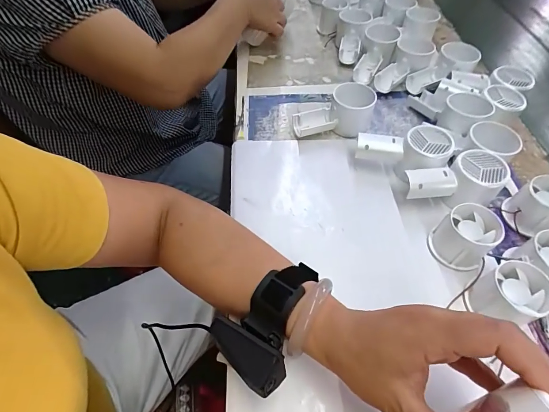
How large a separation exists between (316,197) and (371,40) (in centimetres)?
32.4

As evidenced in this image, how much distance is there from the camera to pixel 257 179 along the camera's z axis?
0.417 m

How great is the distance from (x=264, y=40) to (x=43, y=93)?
37.5 cm

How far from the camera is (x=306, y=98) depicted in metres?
0.515

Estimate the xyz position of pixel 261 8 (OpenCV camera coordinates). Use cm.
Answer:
(-2.2, -31.7, 51.3)

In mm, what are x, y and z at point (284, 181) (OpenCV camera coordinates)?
(12, -32, 415)

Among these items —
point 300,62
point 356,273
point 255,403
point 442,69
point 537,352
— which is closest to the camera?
point 537,352

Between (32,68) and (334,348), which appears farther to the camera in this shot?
(32,68)

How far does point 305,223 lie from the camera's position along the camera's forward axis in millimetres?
388

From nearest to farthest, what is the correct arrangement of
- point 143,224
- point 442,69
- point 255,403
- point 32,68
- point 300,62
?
1. point 255,403
2. point 143,224
3. point 32,68
4. point 442,69
5. point 300,62

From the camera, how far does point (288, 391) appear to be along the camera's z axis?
27.7cm

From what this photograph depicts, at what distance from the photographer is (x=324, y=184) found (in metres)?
0.413

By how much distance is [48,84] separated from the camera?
481 mm

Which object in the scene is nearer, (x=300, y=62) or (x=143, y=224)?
(x=143, y=224)

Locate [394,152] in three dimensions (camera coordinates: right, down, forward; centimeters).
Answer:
(15.0, -6.7, 40.1)

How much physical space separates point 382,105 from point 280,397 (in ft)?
1.418

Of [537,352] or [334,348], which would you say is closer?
[537,352]

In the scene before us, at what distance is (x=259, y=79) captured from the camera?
21.15 inches

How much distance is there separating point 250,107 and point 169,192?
232mm

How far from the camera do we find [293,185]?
414 mm

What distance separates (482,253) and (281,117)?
315 millimetres

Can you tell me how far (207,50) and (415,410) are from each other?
0.451m

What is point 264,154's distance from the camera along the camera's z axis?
1.454 ft
